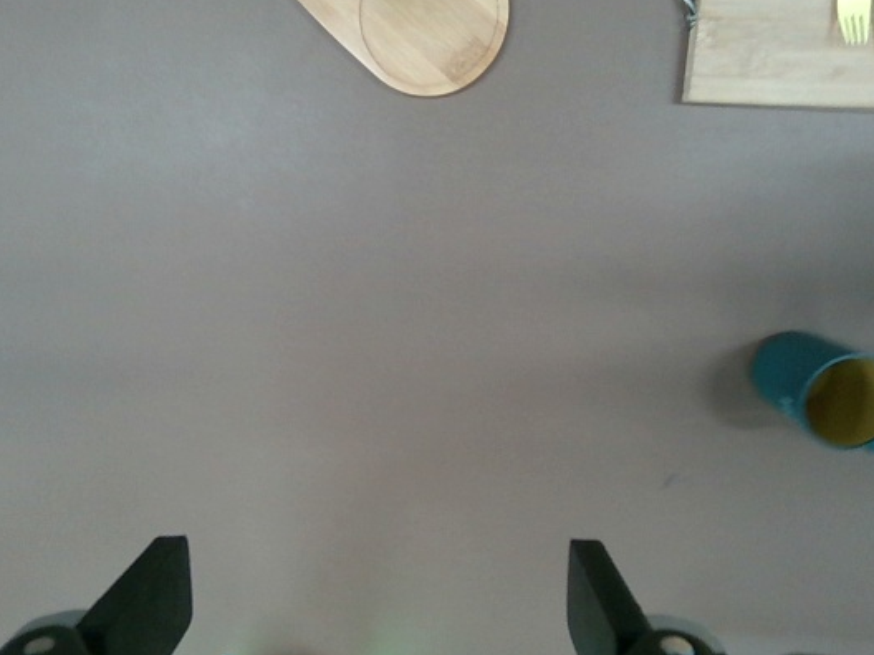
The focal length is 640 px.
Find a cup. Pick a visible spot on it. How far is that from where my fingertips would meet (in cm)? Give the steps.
Where the fingertips would meet: at (378, 575), depth: about 16.4 cm
Cup: at (838, 391), depth: about 58.0 cm
Ahead = object depth - fingertip depth = 58.0 - 16.4 = 41.6 cm
Right of the fingertips: about 39.2 cm
Down from the fingertips: about -0.9 cm
Distance = sqrt(ahead^2 + right^2 + down^2) = sqrt(41.6^2 + 39.2^2 + (-0.9)^2) = 57.2 cm
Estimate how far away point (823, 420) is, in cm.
57.1
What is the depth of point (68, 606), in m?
0.721
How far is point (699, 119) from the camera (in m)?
0.565
